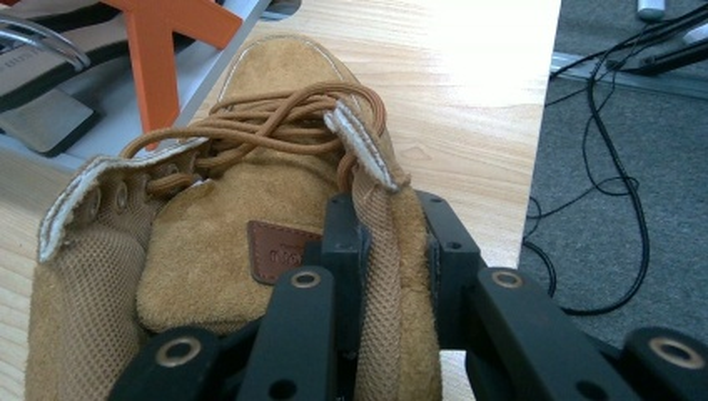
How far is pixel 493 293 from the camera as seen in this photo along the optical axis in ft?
0.224

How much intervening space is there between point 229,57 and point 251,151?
0.671 feet

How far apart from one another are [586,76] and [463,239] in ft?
4.170

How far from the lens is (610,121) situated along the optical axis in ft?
3.319

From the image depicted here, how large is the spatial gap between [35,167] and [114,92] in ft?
0.272

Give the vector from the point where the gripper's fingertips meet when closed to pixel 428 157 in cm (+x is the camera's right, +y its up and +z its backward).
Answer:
(4.4, 3.6, -14.3)

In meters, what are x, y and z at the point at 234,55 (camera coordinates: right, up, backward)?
(-0.104, 0.127, -0.319)

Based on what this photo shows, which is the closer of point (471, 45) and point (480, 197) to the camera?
point (480, 197)

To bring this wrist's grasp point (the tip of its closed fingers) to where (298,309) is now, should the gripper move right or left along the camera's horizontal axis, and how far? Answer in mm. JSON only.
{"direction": "left", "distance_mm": 18}

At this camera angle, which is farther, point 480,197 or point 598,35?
point 598,35

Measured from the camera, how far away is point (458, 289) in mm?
79

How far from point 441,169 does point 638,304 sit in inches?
33.20

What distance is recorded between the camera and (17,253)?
0.818ft

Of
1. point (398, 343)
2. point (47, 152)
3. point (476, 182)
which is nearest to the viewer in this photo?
point (398, 343)

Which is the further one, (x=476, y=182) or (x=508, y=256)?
(x=476, y=182)

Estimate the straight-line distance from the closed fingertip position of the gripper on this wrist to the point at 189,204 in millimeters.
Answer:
63

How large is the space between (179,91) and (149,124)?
53mm

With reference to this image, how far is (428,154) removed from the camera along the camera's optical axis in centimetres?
25.7

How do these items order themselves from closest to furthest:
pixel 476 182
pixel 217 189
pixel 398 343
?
pixel 398 343
pixel 217 189
pixel 476 182

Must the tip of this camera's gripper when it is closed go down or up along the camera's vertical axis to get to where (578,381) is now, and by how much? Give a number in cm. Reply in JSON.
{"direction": "down", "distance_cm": 1.8}

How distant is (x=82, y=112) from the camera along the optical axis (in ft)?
0.892

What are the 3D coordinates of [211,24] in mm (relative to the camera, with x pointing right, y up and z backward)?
(-111, 138, -284)

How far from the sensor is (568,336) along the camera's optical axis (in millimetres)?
57

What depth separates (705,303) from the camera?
790 mm

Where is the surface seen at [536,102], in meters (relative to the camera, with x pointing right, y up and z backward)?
(0.138, 0.073, -0.270)

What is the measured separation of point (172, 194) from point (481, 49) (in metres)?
0.271

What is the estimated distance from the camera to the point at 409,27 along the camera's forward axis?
1.038ft
